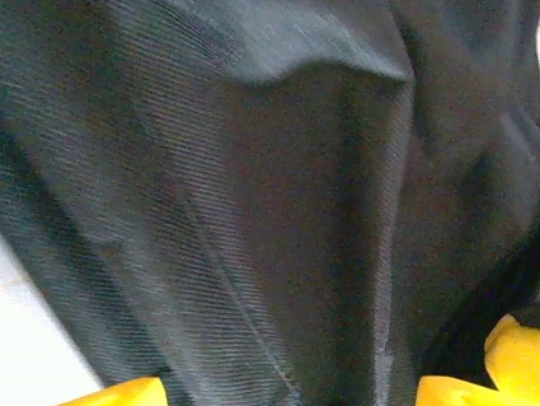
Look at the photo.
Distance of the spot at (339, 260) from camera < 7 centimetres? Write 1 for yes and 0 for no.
0
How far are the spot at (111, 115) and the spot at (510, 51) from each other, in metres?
0.159 metres
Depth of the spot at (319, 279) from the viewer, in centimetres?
14.7 centimetres
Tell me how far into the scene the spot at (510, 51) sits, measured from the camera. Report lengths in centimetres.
19.4 centimetres
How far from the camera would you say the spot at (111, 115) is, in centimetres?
10.9 centimetres
